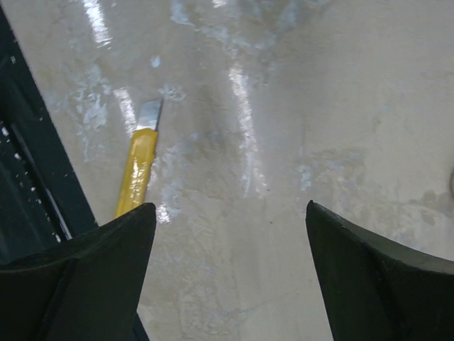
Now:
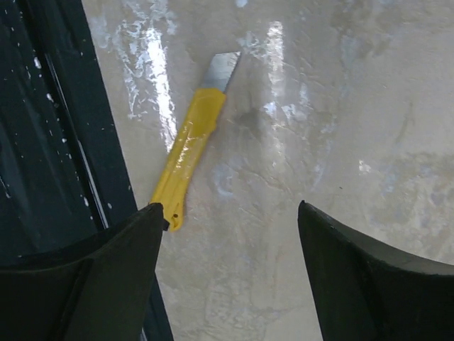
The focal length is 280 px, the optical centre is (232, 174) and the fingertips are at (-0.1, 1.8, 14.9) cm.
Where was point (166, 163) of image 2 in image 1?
[119, 193]
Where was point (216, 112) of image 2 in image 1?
[151, 146]
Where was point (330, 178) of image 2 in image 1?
[257, 183]
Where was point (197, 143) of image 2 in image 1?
[141, 173]
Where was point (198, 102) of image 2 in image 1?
[137, 141]
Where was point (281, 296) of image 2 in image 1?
[244, 296]
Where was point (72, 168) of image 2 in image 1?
[42, 211]
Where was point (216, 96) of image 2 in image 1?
[149, 134]
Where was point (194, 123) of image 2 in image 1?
[137, 158]
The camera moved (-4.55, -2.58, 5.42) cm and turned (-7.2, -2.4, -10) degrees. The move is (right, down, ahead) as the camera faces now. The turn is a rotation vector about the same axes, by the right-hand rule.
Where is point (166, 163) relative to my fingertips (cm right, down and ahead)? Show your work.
In image 1: (119, 193)
Lens distortion: small
Without the rotation = (119, 193) rotated by (7.2, 2.4, 10) degrees = (133, 139)
Shift in x = 133 - 166 = -33 px
Pixels from centre = 133 - 232 = -99 px
Depth = (focal length * move right - pixels from centre * move ahead) / shift = (280 * (-4.55) - (-99) * 5.42) / (-33) = (-1274 - (-536.58)) / (-33) = -737.42 / (-33) = 22.3 cm
Right of the camera = (x - centre x) * depth / focal length = (166 - 232) * 22.3 / 280 = -5.3 cm
Down from the camera = (y - centre y) * depth / focal length = (163 - 174) * 22.3 / 280 = -0.9 cm
Offset = (right, down, depth) - fingertips = (-5.3, -0.9, 22.3) - (-0.1, 1.8, 14.9) = (-5.2, -2.7, 7.4) cm
Between the fingers? no
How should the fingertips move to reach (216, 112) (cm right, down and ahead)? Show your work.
In image 1: (151, 146)
Lens distortion: small
Without the rotation = (151, 146) rotated by (7.2, 2.4, 10) degrees = (171, 98)
Shift in x = 171 - 216 = -45 px
Pixels from centre = 171 - 232 = -61 px
Depth = (focal length * move right - pixels from centre * move ahead) / shift = (280 * (-4.55) - (-61) * 5.42) / (-45) = (-1274 - (-330.62)) / (-45) = -943.38 / (-45) = 21.0 cm
Right of the camera = (x - centre x) * depth / focal length = (216 - 232) * 21.0 / 280 = -1.2 cm
Down from the camera = (y - centre y) * depth / focal length = (112 - 174) * 21.0 / 280 = -4.7 cm
Offset = (right, down, depth) - fingertips = (-1.2, -4.7, 21.0) - (-0.1, 1.8, 14.9) = (-1.1, -6.5, 6.1) cm
Between the fingers? no
